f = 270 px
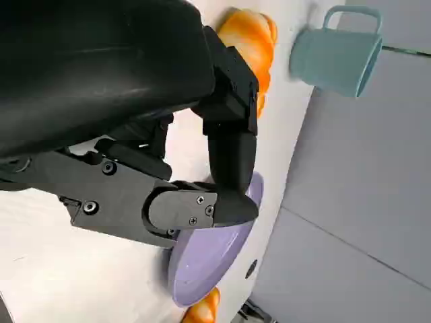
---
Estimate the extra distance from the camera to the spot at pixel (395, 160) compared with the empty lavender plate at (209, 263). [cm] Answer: 5.9
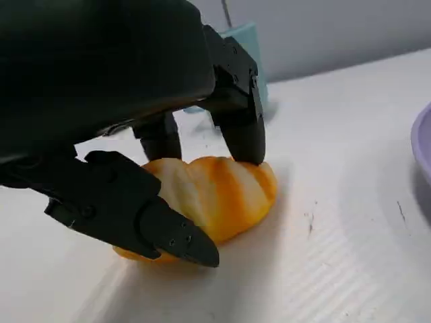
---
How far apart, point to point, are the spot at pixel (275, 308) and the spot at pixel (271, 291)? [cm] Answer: 0.8
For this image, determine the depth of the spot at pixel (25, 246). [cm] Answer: 20.5
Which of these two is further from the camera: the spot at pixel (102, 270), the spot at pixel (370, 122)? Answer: spot at pixel (370, 122)
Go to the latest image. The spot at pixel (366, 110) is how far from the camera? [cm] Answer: 21.2
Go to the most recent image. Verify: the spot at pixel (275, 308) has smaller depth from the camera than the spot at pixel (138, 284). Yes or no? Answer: Yes.
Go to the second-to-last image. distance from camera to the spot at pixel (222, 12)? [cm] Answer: 20.2
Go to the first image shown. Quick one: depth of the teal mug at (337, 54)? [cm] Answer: 28.2
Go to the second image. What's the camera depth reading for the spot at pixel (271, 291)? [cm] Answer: 11.1
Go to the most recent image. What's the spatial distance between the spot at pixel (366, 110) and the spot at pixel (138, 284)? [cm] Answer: 20.7
